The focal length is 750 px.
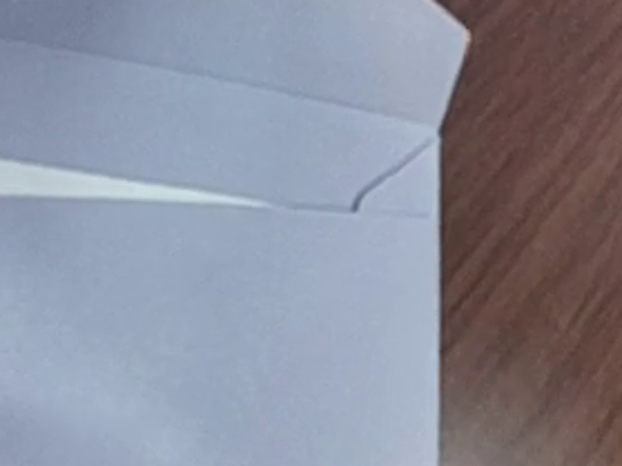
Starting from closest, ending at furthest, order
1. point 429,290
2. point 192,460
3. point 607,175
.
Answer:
1. point 192,460
2. point 429,290
3. point 607,175

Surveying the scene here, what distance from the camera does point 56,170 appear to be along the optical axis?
0.320ft

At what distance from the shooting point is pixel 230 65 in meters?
0.112

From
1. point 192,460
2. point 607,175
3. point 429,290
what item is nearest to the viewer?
point 192,460

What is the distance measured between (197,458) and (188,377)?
11mm

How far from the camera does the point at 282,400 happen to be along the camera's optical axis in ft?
0.331

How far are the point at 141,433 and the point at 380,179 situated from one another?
53 millimetres

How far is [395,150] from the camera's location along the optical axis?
119mm

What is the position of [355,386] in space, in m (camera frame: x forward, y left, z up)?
(0.105, -0.006, -0.022)

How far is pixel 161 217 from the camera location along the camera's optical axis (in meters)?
0.101

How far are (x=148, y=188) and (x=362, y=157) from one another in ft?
0.111

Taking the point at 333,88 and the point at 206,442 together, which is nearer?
the point at 206,442

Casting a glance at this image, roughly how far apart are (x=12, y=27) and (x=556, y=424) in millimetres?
104

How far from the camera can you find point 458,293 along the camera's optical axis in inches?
4.57

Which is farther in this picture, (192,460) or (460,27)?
(460,27)

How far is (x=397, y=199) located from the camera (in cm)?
11.7

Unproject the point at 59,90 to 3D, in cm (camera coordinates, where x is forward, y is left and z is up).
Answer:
(10.1, 3.6, 2.0)

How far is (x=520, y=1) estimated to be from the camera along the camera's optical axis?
0.140 meters

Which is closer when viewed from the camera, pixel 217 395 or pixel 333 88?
pixel 217 395

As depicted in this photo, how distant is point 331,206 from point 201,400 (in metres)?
0.035

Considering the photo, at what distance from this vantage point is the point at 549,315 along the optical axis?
0.398ft

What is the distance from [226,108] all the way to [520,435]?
68 mm

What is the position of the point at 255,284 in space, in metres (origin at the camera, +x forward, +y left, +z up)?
(0.104, 0.008, -0.007)
